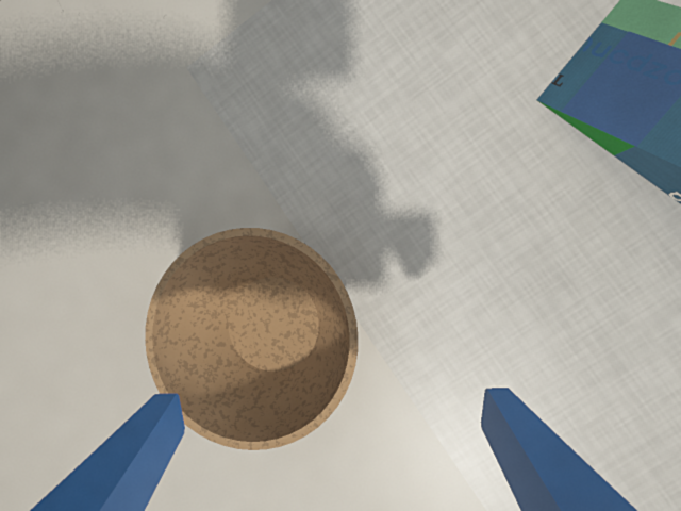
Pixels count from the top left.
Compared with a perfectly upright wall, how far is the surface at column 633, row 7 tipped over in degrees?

72

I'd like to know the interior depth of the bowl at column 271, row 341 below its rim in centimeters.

3.0

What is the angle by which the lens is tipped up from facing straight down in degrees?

7

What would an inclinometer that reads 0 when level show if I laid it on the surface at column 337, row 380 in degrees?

72

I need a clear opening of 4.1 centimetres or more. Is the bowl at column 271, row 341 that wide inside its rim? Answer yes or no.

Yes

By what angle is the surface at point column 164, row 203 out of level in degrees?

0

